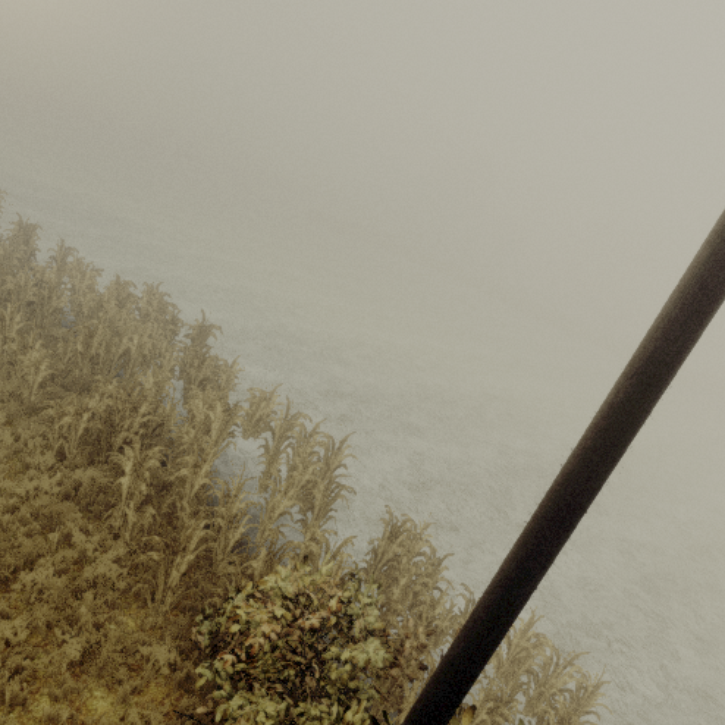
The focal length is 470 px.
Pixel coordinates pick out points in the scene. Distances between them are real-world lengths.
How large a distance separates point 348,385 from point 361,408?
1781 mm

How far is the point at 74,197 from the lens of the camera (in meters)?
29.8

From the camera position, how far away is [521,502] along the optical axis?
51.0 feet

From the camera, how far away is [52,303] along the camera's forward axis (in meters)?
12.6

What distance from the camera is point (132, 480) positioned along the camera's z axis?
817 cm

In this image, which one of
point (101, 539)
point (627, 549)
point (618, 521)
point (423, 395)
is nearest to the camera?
point (101, 539)

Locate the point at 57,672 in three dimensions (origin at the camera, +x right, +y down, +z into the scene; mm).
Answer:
(-3995, 4054, 6317)

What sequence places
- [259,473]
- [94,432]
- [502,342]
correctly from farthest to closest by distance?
[502,342]
[259,473]
[94,432]

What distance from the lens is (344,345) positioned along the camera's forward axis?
23319 mm

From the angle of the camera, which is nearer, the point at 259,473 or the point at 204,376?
the point at 259,473

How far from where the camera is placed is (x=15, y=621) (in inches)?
241

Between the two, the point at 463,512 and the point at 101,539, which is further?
the point at 463,512

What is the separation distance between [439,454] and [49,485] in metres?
11.5

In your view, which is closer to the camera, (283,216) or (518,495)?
(518,495)

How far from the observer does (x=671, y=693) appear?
10.5 m

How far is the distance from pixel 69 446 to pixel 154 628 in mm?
4041

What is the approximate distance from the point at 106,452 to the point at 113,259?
16072mm

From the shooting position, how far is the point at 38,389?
409 inches

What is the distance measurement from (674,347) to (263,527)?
8524 mm

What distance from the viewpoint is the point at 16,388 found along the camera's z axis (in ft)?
33.9
